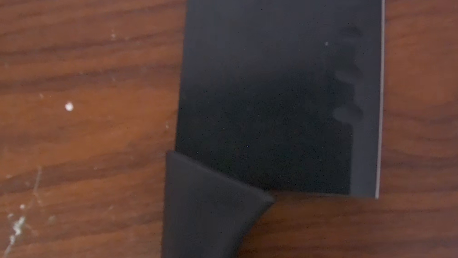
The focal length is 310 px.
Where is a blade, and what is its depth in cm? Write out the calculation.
Location: (279, 117)
Edge pixels: (185, 39), (382, 46)
Size in the image = sqrt((382 - 185)**2 + (46 - 39)**2) = 197 px
Physical size ~ 6.9 cm
Depth = focal length * physical size / size in the image = 310 * 6.9 / 197 = 10.9 cm
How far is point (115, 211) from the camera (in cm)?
11.0
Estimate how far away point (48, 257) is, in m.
0.111
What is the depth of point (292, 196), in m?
0.104
